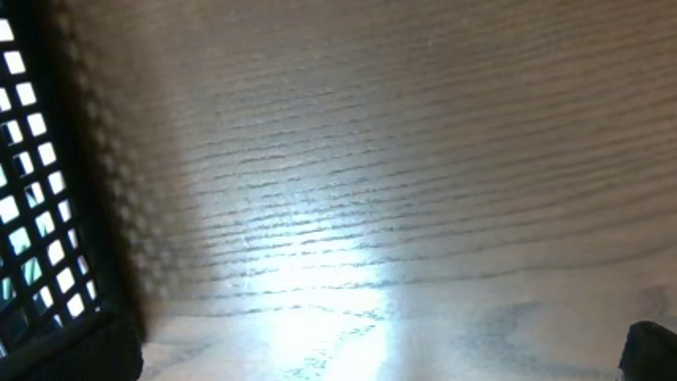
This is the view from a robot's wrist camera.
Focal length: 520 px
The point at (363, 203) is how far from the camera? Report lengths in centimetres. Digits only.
23.0
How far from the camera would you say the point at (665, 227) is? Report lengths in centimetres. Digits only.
21.5
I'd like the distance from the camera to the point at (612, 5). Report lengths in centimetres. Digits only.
18.8
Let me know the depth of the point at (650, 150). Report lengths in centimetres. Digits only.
20.5
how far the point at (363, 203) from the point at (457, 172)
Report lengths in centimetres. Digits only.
4.4
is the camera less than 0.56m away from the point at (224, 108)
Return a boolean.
true
